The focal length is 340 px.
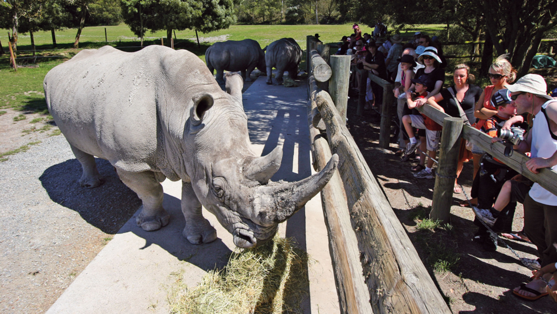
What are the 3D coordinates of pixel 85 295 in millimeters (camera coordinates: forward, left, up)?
(3223, 1833, -1311)

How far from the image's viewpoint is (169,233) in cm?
418

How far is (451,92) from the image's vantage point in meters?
4.90

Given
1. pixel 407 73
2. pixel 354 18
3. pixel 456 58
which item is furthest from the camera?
pixel 354 18

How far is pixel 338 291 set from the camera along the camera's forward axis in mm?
2168

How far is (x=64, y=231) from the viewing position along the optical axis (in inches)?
173

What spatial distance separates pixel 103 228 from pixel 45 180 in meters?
2.16

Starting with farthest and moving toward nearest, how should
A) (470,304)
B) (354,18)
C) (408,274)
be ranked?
(354,18) → (470,304) → (408,274)

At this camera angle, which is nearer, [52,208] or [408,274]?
[408,274]

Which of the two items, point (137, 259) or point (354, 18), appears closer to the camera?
point (137, 259)

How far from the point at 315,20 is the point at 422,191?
56.9 metres

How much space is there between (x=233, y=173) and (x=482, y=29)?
58.2 feet

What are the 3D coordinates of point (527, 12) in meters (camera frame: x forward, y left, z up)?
(9.23, -6.75, 3.92)

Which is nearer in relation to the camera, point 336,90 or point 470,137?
point 470,137

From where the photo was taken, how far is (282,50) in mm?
12539

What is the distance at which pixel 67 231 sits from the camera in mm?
4395

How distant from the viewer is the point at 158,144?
3395mm

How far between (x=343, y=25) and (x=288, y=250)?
47.5 meters

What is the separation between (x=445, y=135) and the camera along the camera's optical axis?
393cm

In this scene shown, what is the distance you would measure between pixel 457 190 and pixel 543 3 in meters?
7.12

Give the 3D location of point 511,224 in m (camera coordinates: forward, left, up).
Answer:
(3.73, -2.56, -0.75)

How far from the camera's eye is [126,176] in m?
3.74

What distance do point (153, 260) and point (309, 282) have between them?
1.72 meters
